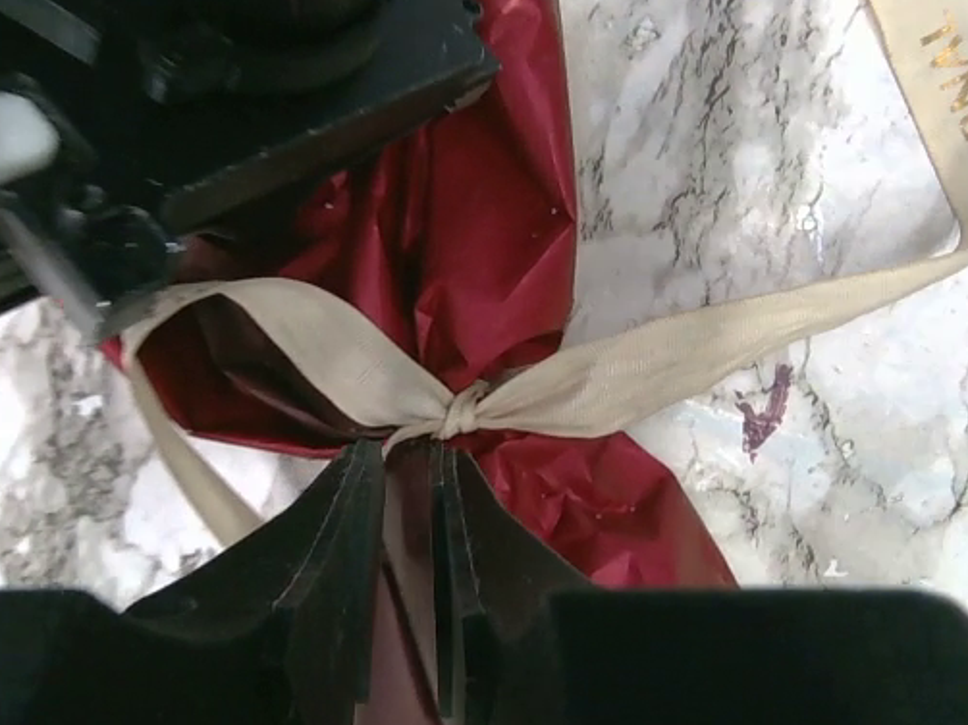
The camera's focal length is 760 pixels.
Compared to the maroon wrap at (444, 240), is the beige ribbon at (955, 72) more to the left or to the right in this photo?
right
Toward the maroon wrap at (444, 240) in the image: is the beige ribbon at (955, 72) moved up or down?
down
